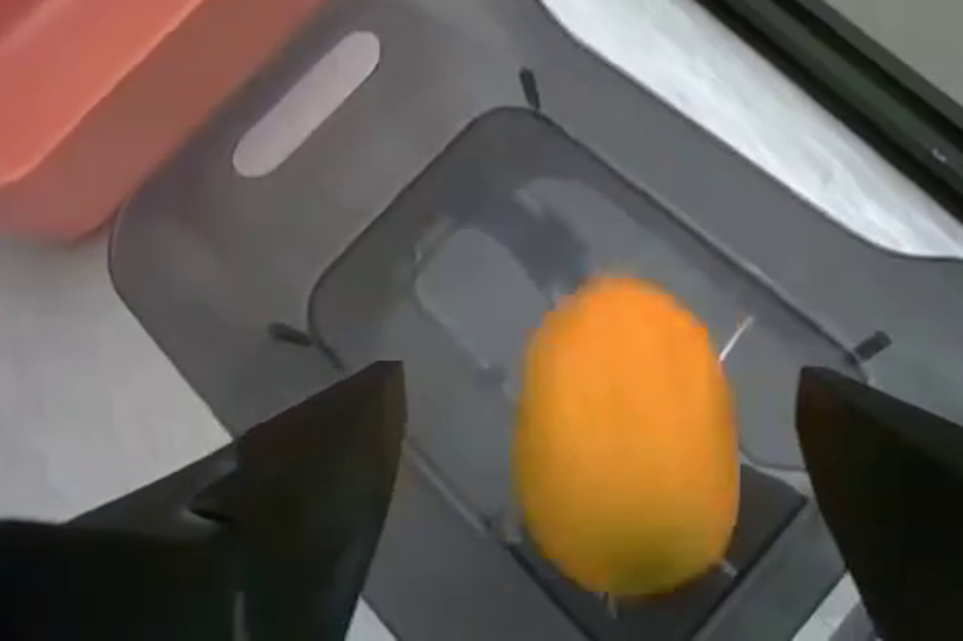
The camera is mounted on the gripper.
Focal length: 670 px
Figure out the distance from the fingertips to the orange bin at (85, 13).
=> ~13.0in
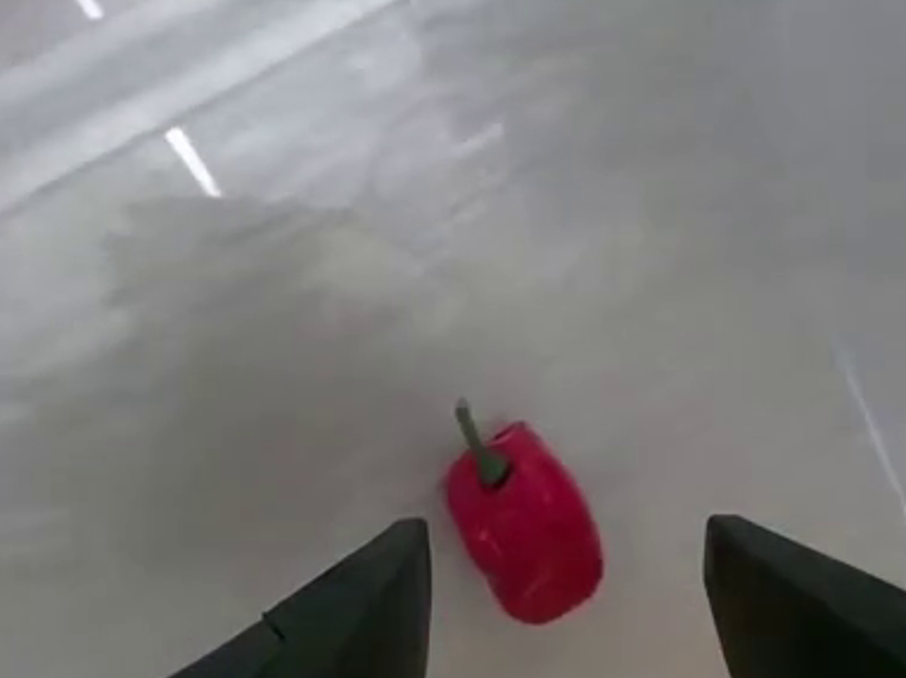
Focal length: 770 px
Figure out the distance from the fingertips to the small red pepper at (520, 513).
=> ~0.8in
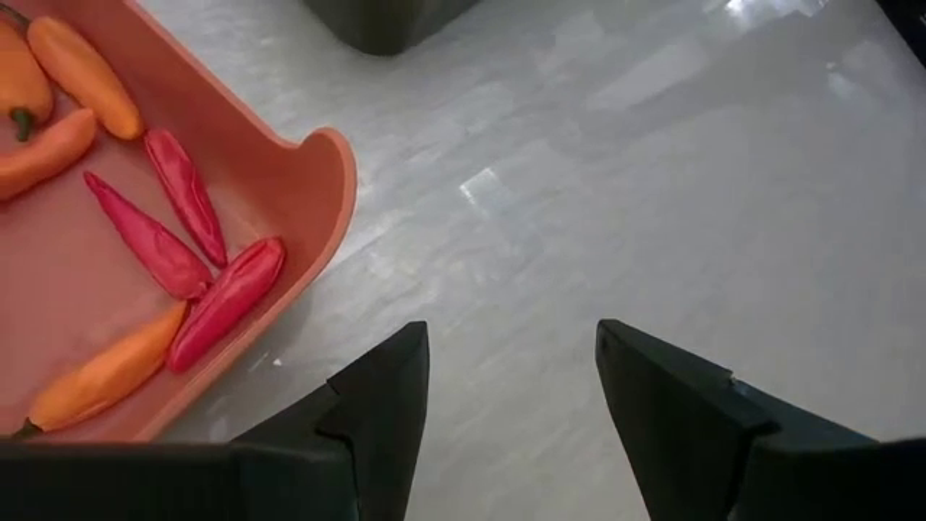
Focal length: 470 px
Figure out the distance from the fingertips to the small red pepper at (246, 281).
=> ~4.3in
